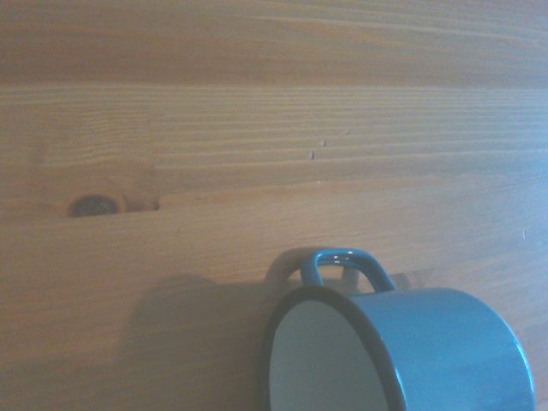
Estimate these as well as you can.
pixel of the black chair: not in the image
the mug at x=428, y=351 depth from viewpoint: 18.2 centimetres
